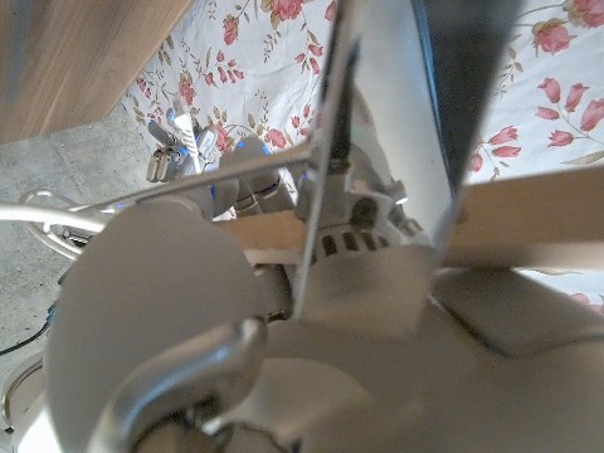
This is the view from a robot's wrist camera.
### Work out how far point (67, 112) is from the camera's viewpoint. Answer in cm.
It's roughly 59 cm from the lens.

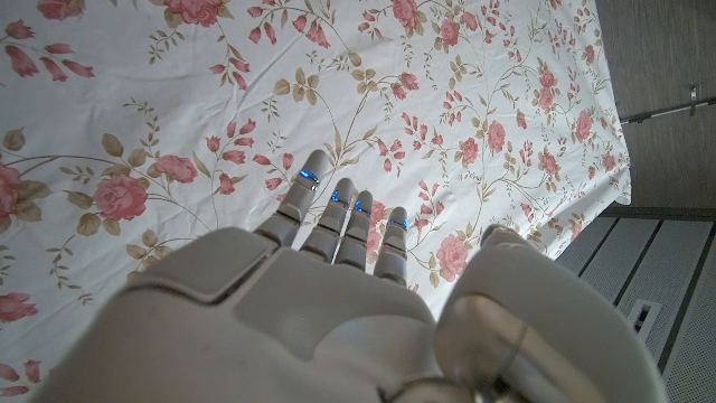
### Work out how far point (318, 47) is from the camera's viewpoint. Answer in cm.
It's roughly 39 cm from the lens.

